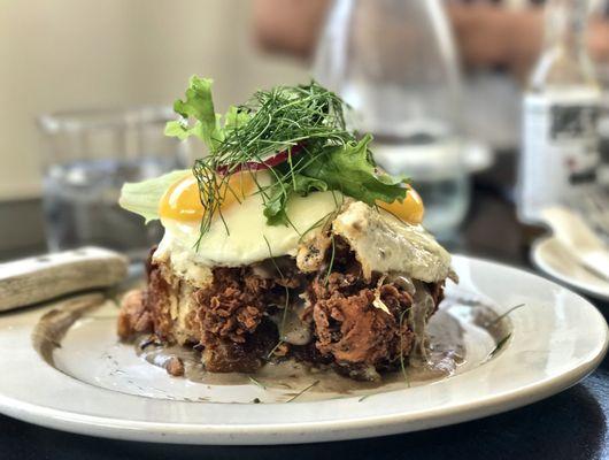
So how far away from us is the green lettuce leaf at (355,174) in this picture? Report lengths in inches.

Approx. 19in

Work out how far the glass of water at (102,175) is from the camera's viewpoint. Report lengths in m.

Approx. 0.81m

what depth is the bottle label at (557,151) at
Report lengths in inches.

Approx. 30in

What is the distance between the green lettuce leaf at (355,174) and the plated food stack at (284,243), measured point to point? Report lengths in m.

Approx. 0.04m

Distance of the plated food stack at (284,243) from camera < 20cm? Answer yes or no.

No

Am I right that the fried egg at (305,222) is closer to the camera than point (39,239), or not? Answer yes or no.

Yes

